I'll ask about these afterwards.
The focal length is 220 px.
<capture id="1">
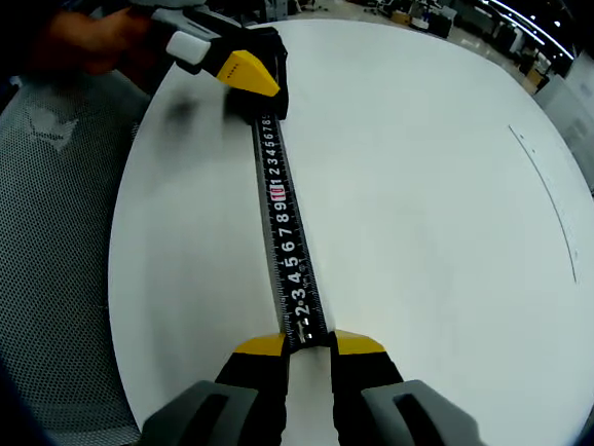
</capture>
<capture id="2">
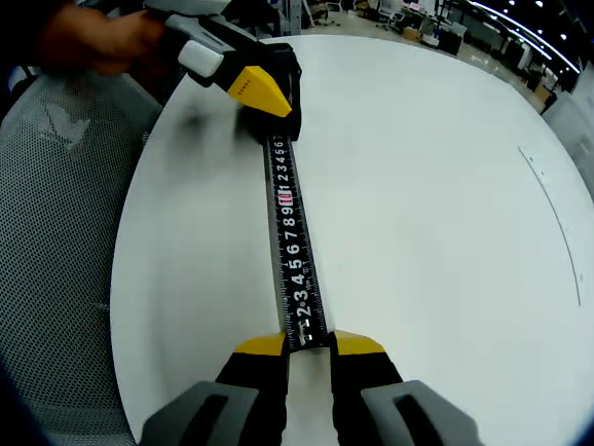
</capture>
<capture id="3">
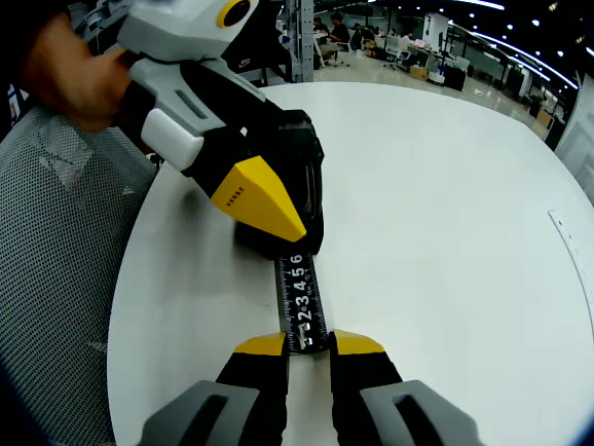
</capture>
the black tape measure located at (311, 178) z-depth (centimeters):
12
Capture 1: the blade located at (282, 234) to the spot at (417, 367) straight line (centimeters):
14
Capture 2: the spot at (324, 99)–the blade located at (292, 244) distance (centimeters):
20
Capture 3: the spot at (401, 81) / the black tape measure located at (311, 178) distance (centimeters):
376
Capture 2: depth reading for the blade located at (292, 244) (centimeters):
14
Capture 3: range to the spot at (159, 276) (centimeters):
15
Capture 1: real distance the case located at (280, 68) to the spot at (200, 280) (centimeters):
18
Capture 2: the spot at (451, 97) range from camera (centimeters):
27
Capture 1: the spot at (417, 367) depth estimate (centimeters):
11
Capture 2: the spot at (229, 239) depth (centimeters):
16
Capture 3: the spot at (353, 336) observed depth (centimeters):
9
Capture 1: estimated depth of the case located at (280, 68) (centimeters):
15
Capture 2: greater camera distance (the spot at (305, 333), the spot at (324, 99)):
spot at (324, 99)
